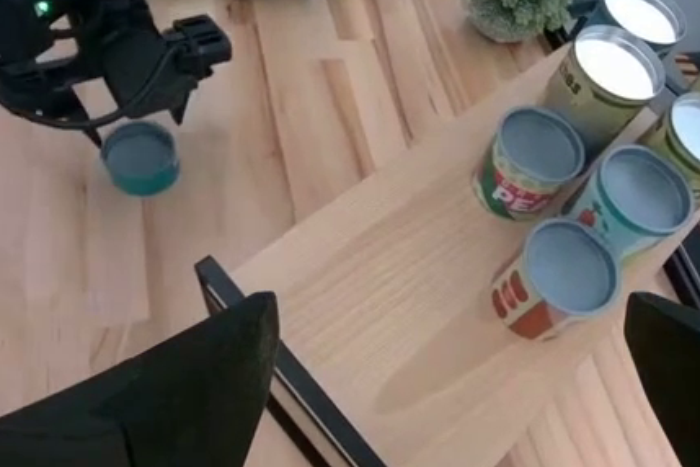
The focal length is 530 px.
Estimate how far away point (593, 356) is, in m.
0.523
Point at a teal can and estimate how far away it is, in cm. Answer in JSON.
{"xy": [633, 200], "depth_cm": 33.1}
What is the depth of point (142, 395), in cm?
6.4
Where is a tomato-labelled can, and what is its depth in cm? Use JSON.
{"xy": [532, 162], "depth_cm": 36.2}
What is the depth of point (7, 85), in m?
0.377
